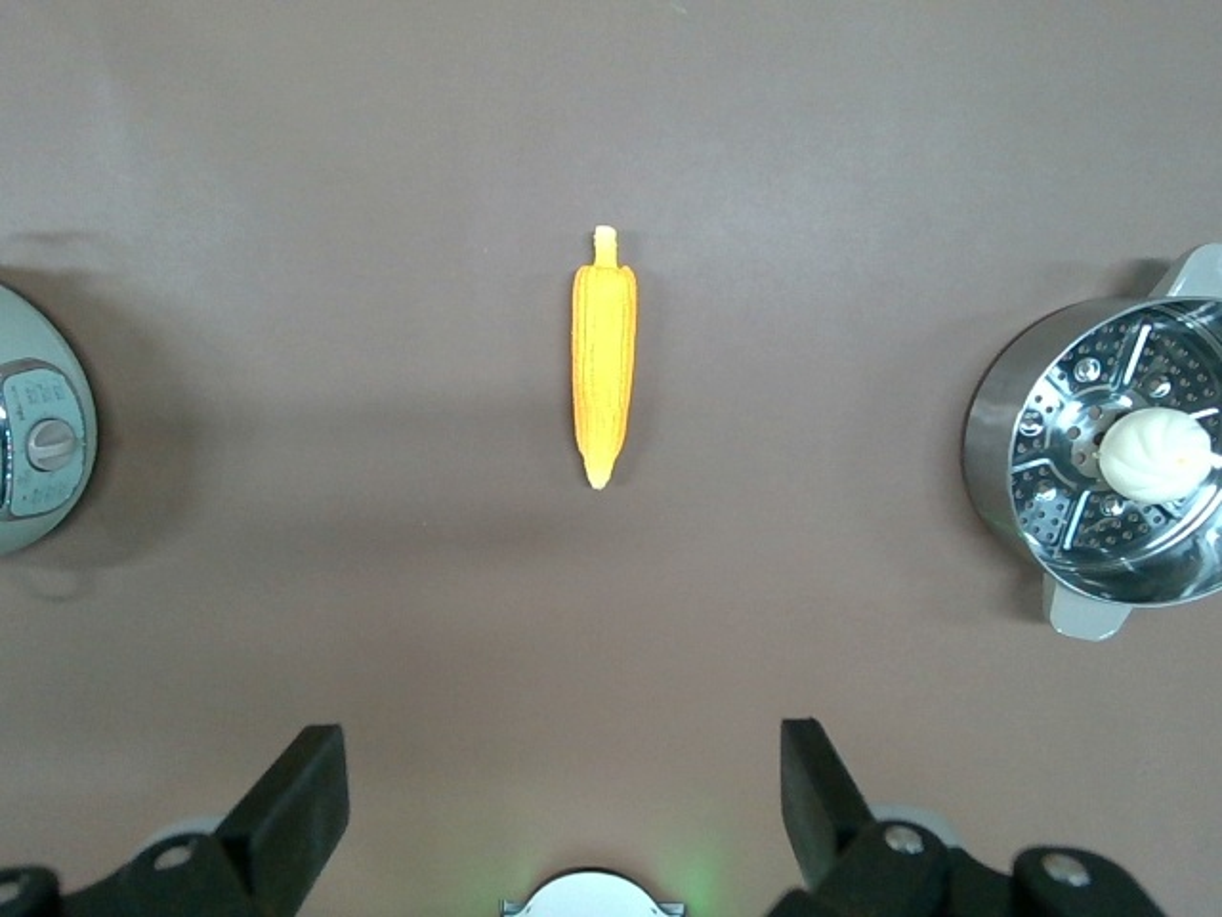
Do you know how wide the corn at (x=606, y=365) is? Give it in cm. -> 5.0
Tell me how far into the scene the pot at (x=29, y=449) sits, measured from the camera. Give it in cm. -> 54.3
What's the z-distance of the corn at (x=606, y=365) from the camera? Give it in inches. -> 22.7
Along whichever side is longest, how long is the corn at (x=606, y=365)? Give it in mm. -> 211
